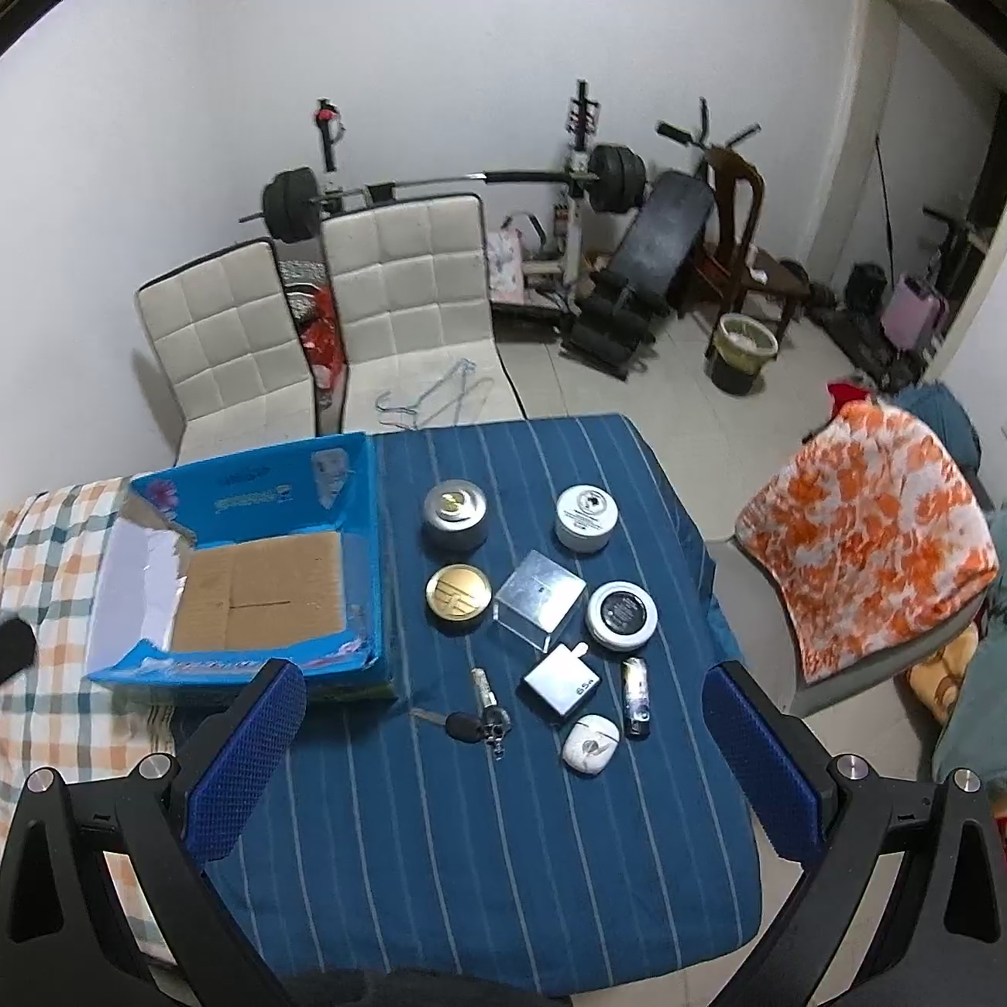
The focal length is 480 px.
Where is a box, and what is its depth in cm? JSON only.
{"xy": [242, 561], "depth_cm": 51.9}
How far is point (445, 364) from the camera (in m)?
1.165
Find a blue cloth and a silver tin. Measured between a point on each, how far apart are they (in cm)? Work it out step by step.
Blue cloth: at (389, 847), depth ≈ 35.8 cm
Silver tin: at (453, 512), depth ≈ 50.3 cm
Difference in the image plane ≈ 31.6 cm
Depth difference = 50.3 − 35.8 = 14.5 cm
Straight-line distance = √(difference in the image plane² + depth difference²) = √(31.6² + 14.5²) = 34.8 cm
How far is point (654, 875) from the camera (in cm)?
33.8
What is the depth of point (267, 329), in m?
1.023
